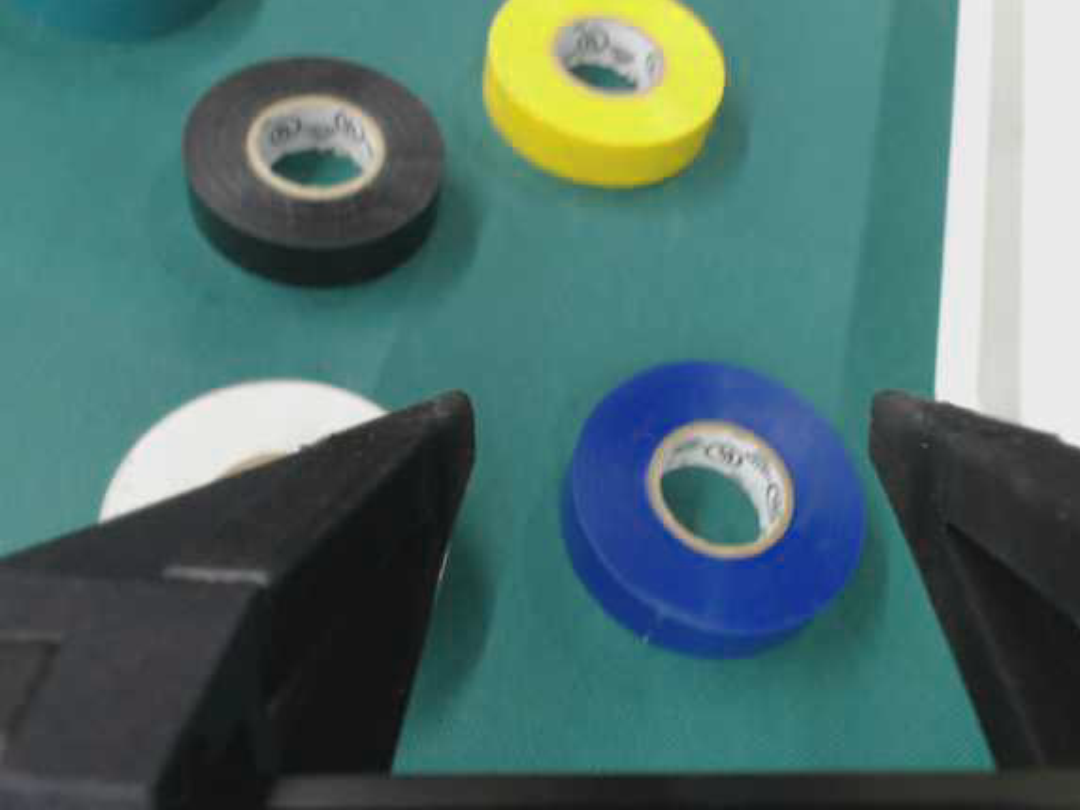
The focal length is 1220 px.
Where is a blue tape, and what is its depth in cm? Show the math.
Location: (611, 509)
Edges: (609, 395), (809, 621)
Size in pixels = √((809 - 609)² + (621 - 395)²) = 302 px
Actual size ≈ 7.4 cm
Distance from the camera = focal length · actual size / size in pixels = 1220 · 7.4 / 302 = 29.9 cm
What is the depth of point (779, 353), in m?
0.351
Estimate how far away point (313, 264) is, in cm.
32.2
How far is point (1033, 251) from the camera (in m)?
0.392
